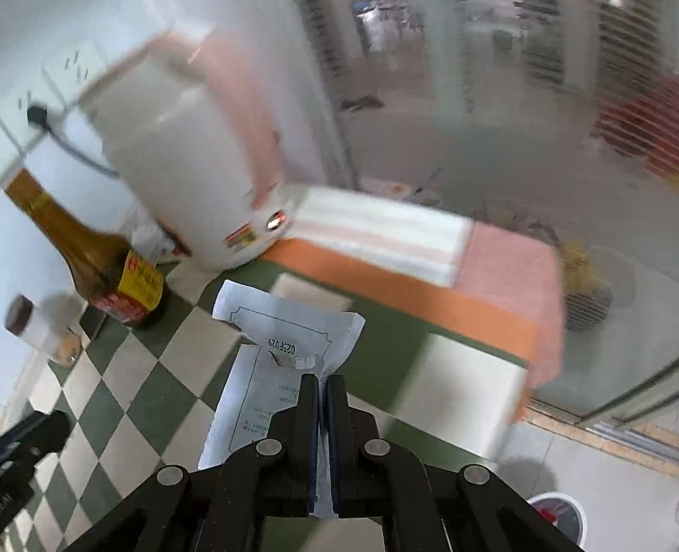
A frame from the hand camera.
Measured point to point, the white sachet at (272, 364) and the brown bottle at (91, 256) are 0.258 m apart.
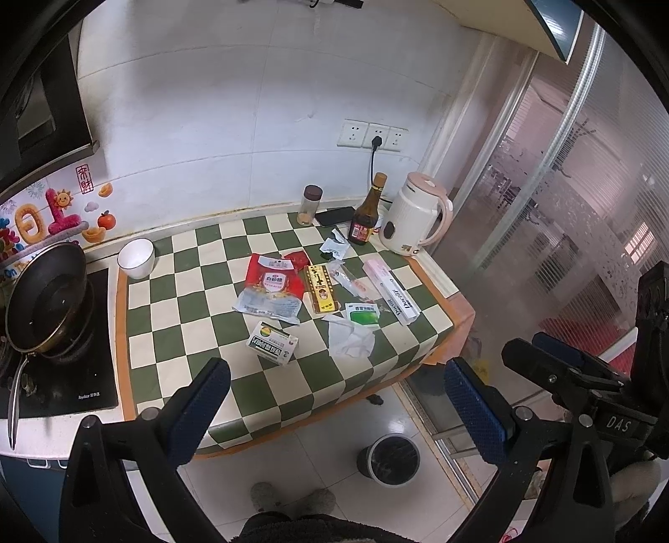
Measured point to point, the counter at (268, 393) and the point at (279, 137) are 0.625 m apart.
